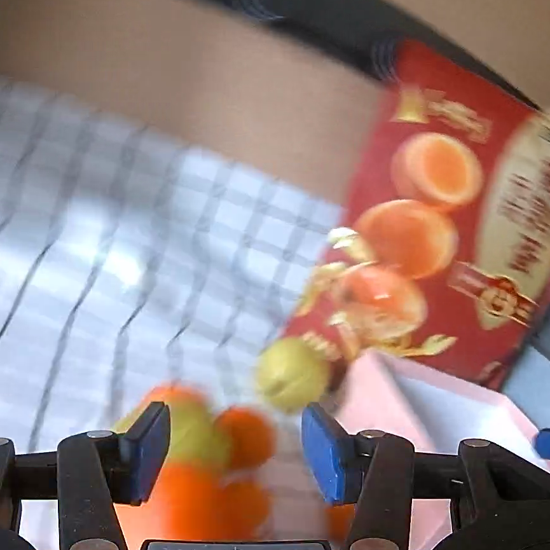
Could the robot's hand less easily wrap fully around the green-yellow fruit located at <294, 376> than around the red snack bag located at <474, 194>?
1. no
2. yes
Answer:
1. no
Scanned at equal distance, which of the green-yellow fruit located at <294, 376> or the red snack bag located at <474, 194> would fill fewer pixels of a time-of-flight sensor's image?
1. the green-yellow fruit
2. the red snack bag
Answer:
1. the green-yellow fruit
